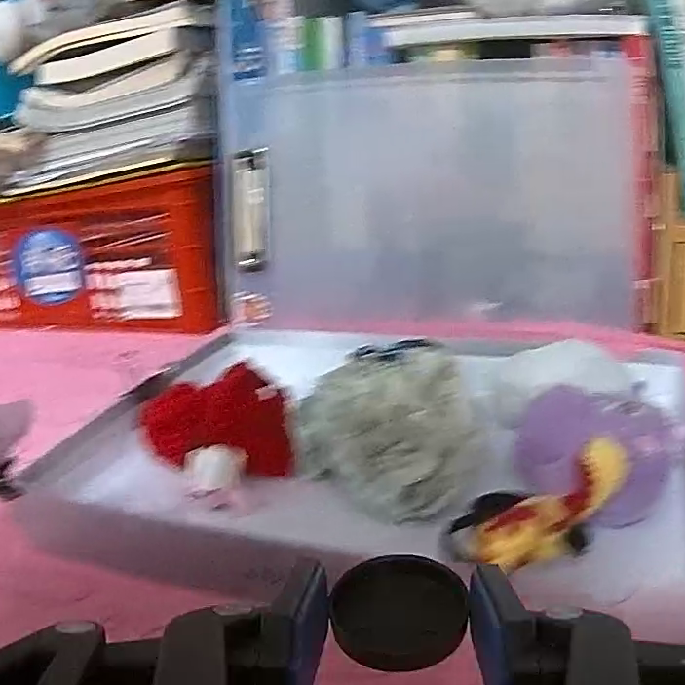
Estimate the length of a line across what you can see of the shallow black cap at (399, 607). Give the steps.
Real size ≈ 2.2 cm
Endpoints: (399, 555), (399, 670)
Size in pixels = 670 − 555 = 115 px
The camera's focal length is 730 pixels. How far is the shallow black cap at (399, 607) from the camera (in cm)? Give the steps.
Depth = focal length × real size ÷ size in pixels = 730 × 2.2 ÷ 115 = 14.0 cm
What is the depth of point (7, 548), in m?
0.311
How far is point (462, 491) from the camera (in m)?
0.332
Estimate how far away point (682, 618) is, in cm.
21.7
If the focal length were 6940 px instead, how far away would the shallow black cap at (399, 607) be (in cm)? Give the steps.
Depth = focal length × real size ÷ size in pixels = 6940 × 2.2 ÷ 115 = 132.8 cm
